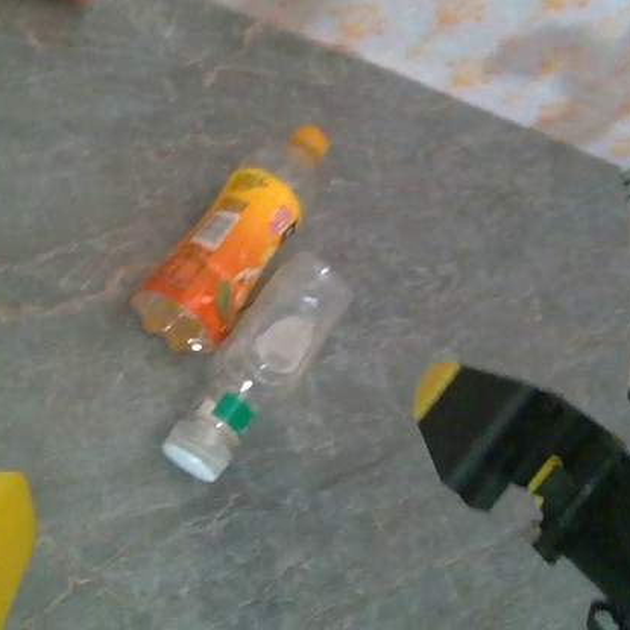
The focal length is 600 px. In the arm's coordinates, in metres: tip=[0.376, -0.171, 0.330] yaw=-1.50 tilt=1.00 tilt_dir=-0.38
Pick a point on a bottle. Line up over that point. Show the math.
Bottle: at (190, 302)
Where the gripper would land: (19, 517)
Offset right in the image ≈ 0.065 m
Offset up in the image ≈ 0.120 m
Image right, in the arm's axes = (cos(yaw), sin(yaw)) = (cos(-1.50), sin(-1.50)) = (0.071, -0.997)
Image up, in the arm's axes = (-sin(yaw), cos(yaw)) = (0.997, 0.071)
Move = offset right × image right + offset up × image up = 0.065 × (0.071, -0.997) + 0.120 × (0.997, 0.071) = (0.124, -0.056) m
Target = tip + move = (0.376, -0.171) + (0.124, -0.056) = (0.500, -0.227) m
Length of the move = √(0.124² + (-0.056)²) = 0.136 m
Lined up already (within 0.02 m)? 0.136 ≥ 0.02, so no
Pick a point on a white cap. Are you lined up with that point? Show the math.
White cap: at (196, 448)
Where the gripper would land: (19, 517)
Offset right in the image ≈ 0.084 m
Offset up in the image ≈ 0.038 m
Image right, in the arm's axes = (cos(yaw), sin(yaw)) = (cos(-1.50), sin(-1.50)) = (0.071, -0.997)
Image up, in the arm's axes = (-sin(yaw), cos(yaw)) = (0.997, 0.071)
Move = offset right × image right + offset up × image up = 0.084 × (0.071, -0.997) + 0.038 × (0.997, 0.071) = (0.044, -0.081) m
Target = tip + move = (0.376, -0.171) + (0.044, -0.081) = (0.420, -0.252) m
Length of the move = √(0.044² + (-0.081)²) = 0.092 m
Lined up (within 0.02 m)? 0.092 ≥ 0.02, so no
